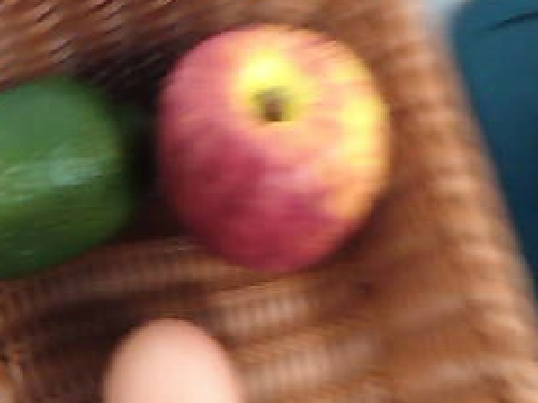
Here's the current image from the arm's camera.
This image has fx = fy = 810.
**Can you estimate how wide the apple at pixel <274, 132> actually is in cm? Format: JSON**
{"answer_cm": 7.0}

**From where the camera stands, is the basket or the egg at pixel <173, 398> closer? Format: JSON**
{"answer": "egg"}

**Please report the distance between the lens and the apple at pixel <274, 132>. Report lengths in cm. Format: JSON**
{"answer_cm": 23.1}

